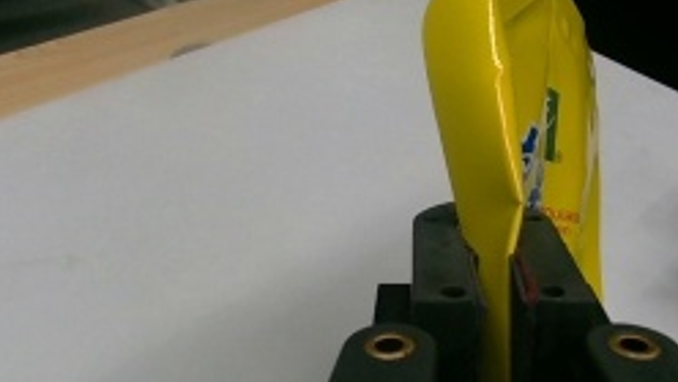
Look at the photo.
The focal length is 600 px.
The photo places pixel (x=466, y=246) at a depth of 3.7 in.
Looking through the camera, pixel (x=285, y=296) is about 11.2 in away.
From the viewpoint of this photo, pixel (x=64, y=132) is 14.3 in away.
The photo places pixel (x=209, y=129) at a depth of 14.7 in.
